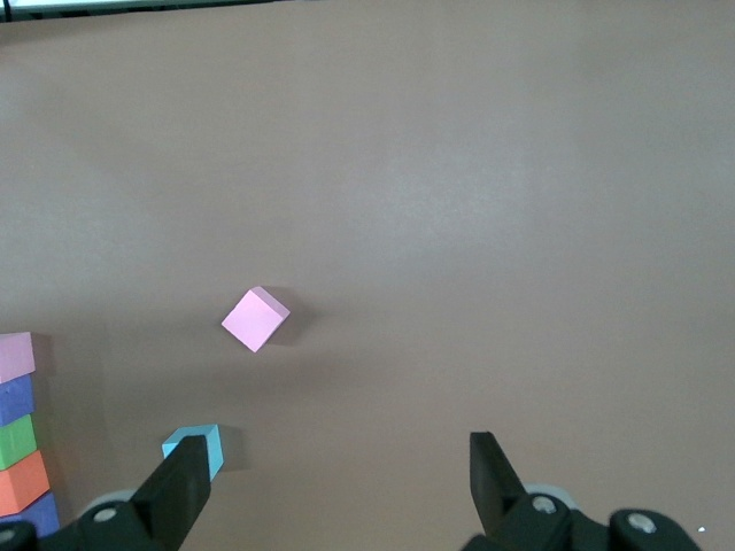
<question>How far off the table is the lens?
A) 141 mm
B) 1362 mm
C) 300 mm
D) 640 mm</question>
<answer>D) 640 mm</answer>
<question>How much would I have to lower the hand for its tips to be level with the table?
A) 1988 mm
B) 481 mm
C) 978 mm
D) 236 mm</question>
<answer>B) 481 mm</answer>
